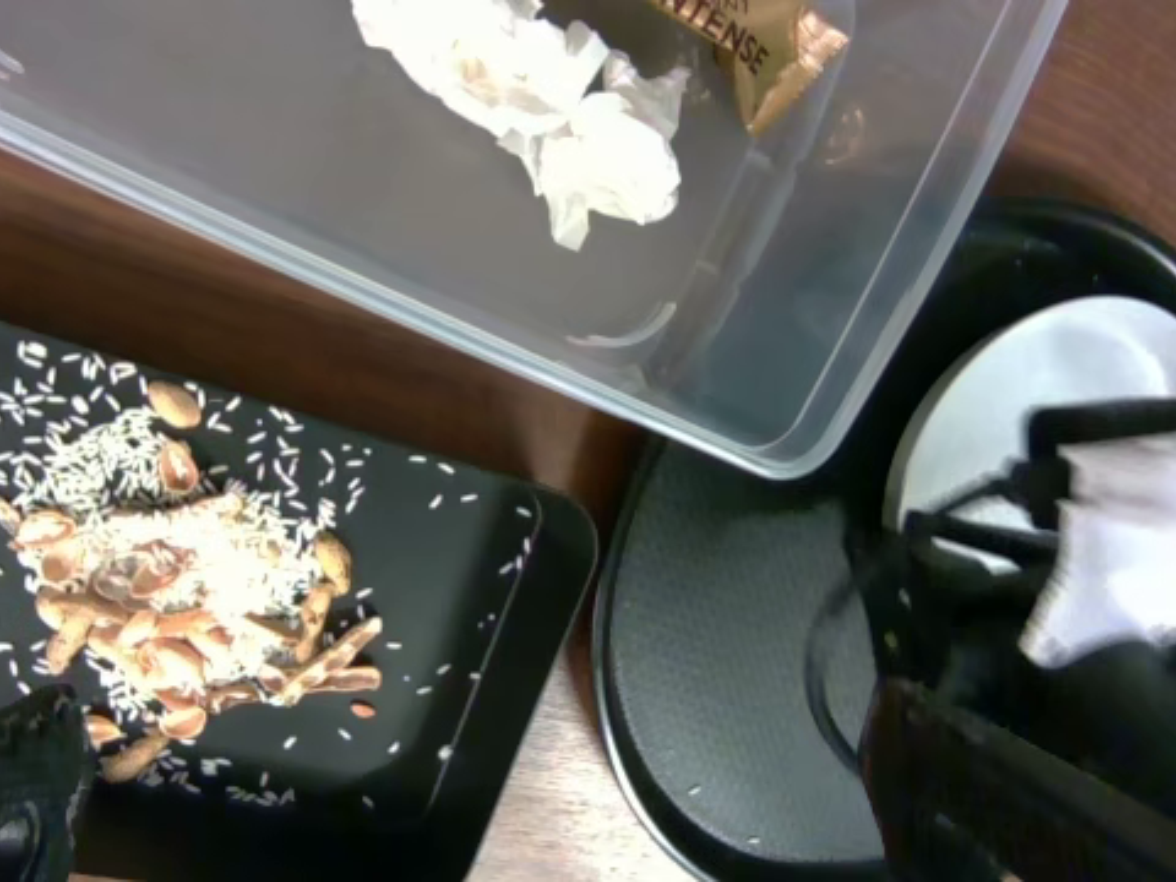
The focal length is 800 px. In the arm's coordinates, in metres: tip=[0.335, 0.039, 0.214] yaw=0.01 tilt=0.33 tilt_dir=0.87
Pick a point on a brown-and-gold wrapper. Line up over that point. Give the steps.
Brown-and-gold wrapper: pixel (777, 40)
Spot straight below the gripper: (354, 409)
Error right in the picture ≈ 0.148 m
Error up in the picture ≈ 0.135 m
Picture right, in the arm's axes = (cos(yaw), sin(yaw)) = (cos(0.01), sin(0.01)) = (1.000, 0.010)
Picture up, in the arm's axes = (-sin(yaw), cos(yaw)) = (-0.010, 1.000)
Move = error right · picture right + error up · picture up = 0.148 · (1.000, 0.010) + 0.135 · (-0.010, 1.000) = (0.147, 0.136) m
New position = tip + move = (0.335, 0.039) + (0.147, 0.136) = (0.482, 0.175) m
Length of the move = √(0.147² + 0.136²) = 0.200 m
Lined up before the move (within 0.02 m)? 0.200 ≥ 0.02, so no
